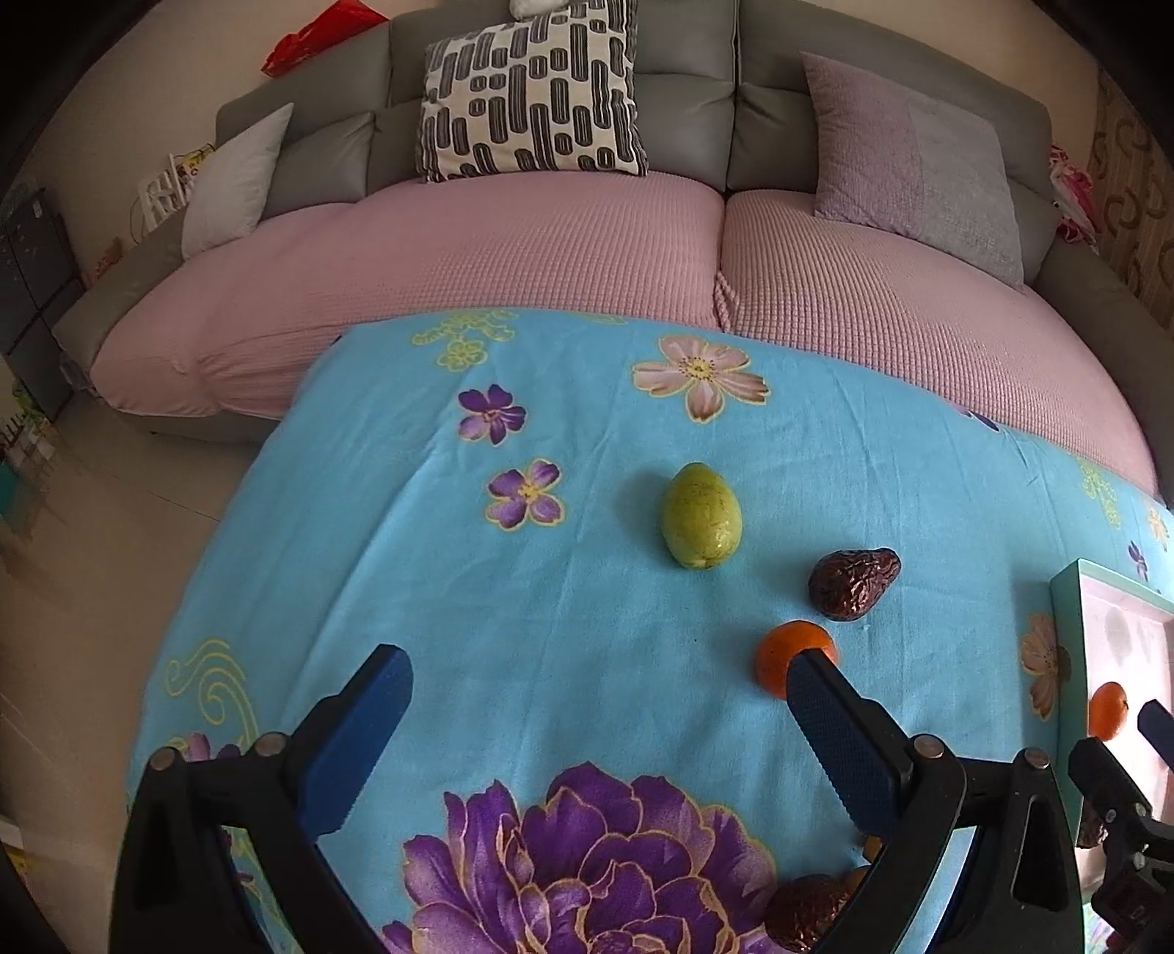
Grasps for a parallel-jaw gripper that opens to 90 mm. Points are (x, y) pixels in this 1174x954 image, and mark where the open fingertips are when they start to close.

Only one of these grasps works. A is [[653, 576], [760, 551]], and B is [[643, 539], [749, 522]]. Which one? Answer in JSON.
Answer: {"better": "B", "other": "slips"}

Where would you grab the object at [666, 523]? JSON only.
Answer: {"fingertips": [[637, 525], [750, 515]]}

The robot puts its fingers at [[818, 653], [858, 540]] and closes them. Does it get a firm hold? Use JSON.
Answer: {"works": false, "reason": "blocked"}

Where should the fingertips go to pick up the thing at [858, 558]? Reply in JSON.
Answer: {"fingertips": [[842, 546], [869, 641]]}

